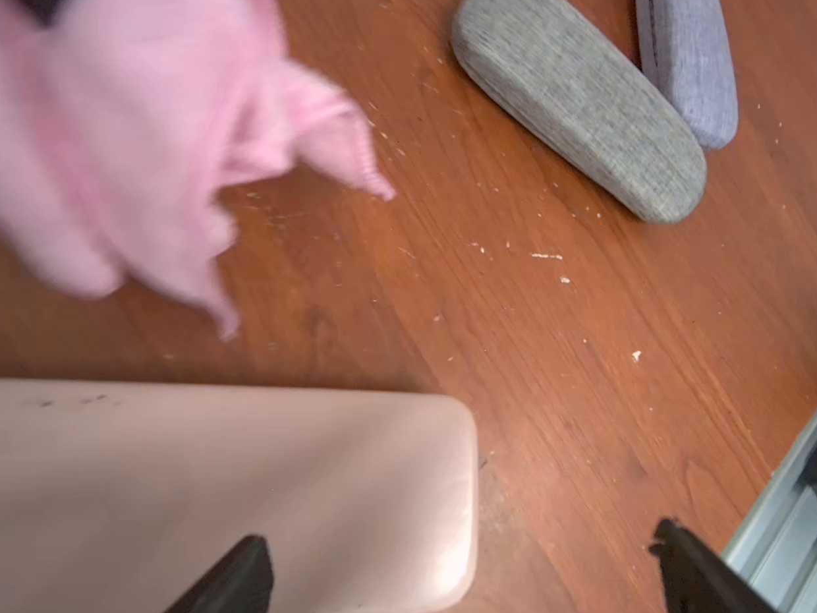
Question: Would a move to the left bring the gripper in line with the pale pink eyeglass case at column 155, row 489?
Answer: Yep.

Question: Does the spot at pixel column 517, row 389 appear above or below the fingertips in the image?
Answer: Above.

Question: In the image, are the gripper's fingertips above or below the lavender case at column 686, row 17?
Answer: Below.

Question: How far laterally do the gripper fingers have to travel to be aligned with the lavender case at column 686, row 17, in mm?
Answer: Right by 129 millimetres.

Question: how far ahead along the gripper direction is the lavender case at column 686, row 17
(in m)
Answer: Approx. 0.245 metres.

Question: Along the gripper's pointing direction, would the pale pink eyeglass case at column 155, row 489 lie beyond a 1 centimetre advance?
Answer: Yep.

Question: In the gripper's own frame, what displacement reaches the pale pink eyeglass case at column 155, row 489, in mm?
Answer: Left by 95 millimetres, then down by 22 millimetres, then forward by 31 millimetres.

